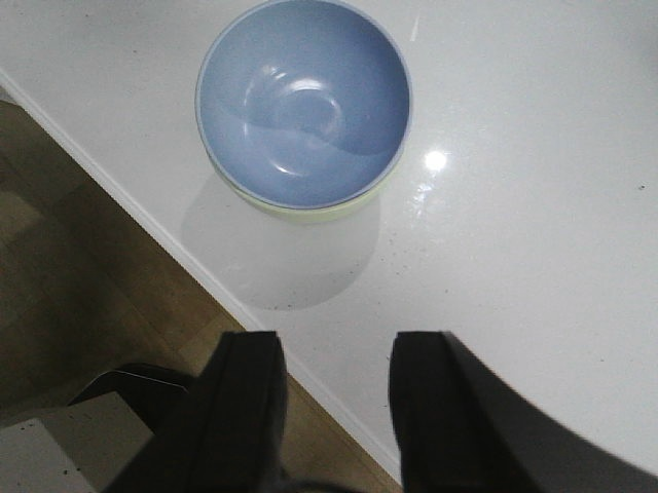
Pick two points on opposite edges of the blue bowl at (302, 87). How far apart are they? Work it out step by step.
Real size ≈ 13.3 cm
Edge pixels: (196, 104), (409, 104)
Apparent size = 409 − 196 = 213 px
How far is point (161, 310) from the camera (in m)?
1.145
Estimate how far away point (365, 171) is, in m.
0.346
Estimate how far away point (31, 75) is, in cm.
41.8
